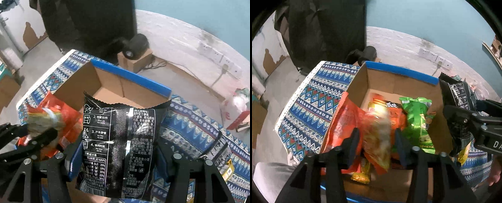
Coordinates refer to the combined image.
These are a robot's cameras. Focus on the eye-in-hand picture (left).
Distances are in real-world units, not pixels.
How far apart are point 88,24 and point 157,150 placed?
2.185 ft

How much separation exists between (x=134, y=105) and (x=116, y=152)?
0.790 ft

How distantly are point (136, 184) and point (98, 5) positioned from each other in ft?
2.35

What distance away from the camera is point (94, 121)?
9.0cm

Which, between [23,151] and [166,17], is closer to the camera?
[23,151]

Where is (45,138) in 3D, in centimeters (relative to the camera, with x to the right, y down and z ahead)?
(-10.8, 5.1, 12.6)

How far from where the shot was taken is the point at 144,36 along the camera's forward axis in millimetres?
793

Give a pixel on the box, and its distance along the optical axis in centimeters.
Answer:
(133, 74), 23.6 centimeters

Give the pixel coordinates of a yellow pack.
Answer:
[227,168]

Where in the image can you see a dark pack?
[221,152]

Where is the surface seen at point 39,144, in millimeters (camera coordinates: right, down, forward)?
(-108, 54, 110)

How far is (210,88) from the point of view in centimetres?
70.8

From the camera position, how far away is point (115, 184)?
0.253 feet

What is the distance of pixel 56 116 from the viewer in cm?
15.3

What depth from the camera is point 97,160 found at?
8.2cm

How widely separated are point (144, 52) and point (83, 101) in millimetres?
693

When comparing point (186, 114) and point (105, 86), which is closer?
point (186, 114)

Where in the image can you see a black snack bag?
[118, 148]

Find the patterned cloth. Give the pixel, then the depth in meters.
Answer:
(189,125), 0.260 meters

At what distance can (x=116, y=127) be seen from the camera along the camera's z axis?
0.290ft

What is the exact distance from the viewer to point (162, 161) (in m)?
0.07

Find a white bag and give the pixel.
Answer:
(240, 103)

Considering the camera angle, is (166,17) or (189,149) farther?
(166,17)
